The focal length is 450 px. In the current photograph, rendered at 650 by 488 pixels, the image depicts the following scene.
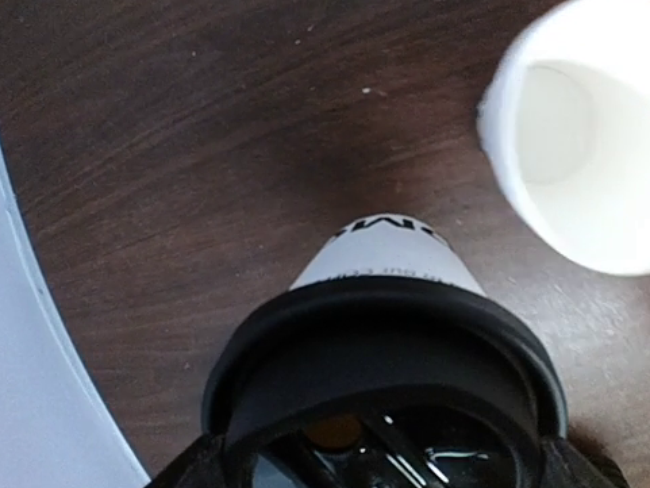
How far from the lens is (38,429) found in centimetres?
32.4

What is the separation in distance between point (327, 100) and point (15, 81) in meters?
0.242

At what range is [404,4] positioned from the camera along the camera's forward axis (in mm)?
224

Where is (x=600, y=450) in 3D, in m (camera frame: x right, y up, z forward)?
(0.206, -0.162, 0.279)

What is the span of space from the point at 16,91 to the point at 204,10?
6.54 inches

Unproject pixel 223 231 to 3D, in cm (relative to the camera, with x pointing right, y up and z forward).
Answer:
(-6.3, 0.7, 27.7)

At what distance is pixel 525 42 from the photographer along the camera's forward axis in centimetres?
11.1

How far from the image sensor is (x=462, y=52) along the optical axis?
22.6 centimetres

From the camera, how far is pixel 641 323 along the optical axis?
0.248 m

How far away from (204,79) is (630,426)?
1.257ft

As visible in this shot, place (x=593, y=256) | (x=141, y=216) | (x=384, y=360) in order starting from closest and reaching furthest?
(x=384, y=360), (x=593, y=256), (x=141, y=216)

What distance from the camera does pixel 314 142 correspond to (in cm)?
25.3

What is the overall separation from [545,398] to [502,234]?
17.3cm

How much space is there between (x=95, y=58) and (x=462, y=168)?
246mm

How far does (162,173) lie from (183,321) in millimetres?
99

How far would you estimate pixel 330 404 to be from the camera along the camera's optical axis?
7.6 cm

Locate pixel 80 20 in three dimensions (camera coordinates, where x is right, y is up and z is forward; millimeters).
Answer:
(-171, 148, 256)

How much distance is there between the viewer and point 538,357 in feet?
0.286

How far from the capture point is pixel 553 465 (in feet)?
0.253

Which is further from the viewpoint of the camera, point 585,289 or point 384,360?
point 585,289

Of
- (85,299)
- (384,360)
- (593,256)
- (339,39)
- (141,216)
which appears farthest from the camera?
(85,299)

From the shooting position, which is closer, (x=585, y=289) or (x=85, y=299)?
(x=585, y=289)

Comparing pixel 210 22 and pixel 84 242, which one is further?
pixel 84 242
